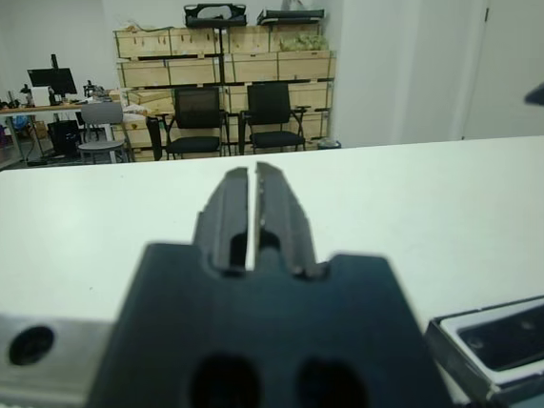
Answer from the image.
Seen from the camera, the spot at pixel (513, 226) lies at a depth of 35.4cm.
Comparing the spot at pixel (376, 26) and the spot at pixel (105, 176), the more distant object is the spot at pixel (376, 26).
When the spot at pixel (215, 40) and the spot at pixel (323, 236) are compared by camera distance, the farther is the spot at pixel (215, 40).
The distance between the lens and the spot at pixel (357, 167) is 57.2cm.
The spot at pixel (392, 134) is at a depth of 284.8cm.
